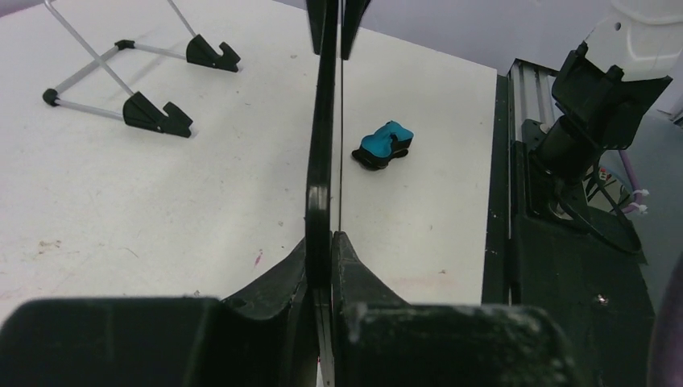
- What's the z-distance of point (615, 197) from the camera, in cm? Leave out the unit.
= 42.8
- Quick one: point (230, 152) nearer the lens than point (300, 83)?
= yep
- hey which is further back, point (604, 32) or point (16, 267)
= point (604, 32)
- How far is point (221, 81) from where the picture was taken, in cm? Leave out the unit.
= 46.6
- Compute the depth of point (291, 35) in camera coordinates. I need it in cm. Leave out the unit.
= 58.3
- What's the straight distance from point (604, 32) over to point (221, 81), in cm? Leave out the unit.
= 43.1
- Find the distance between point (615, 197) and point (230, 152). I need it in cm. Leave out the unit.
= 46.7
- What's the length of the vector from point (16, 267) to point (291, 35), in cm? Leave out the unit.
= 48.7
